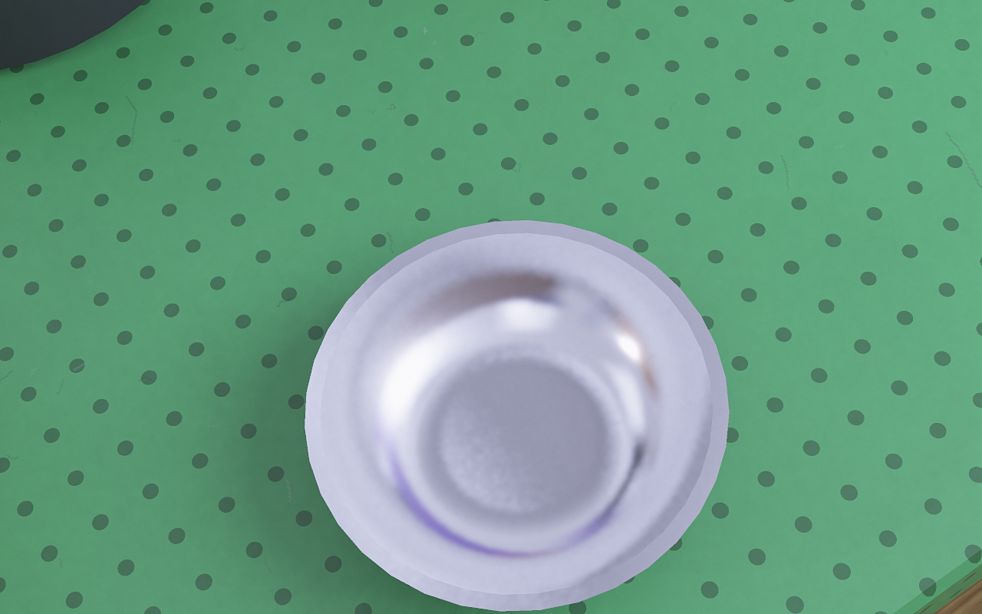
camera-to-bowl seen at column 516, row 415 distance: 11.3 inches
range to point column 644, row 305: 11.2 inches
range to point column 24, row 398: 11.8 inches
